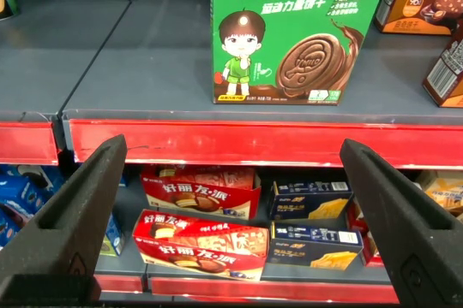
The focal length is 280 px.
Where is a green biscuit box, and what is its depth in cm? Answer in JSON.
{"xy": [291, 43], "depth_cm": 20.7}
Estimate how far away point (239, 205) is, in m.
0.577
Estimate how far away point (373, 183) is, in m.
0.096
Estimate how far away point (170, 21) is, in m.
0.385
